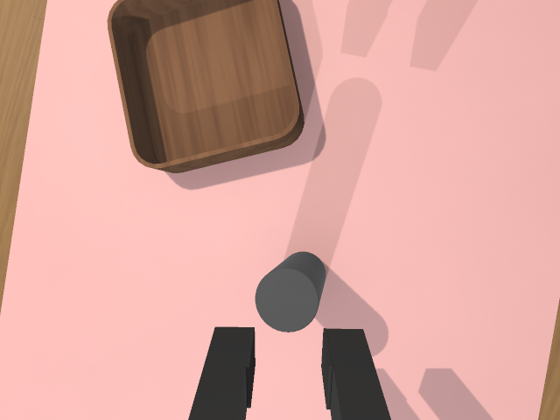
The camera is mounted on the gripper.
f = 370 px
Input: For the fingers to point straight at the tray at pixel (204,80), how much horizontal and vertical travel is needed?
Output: 2.2 in left; 3.7 in up
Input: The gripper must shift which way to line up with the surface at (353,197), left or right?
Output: right
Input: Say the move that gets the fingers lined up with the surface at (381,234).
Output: 2.3 in right; 0.1 in up
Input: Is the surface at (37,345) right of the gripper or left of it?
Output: left
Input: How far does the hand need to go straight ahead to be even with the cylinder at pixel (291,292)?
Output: 1.3 in
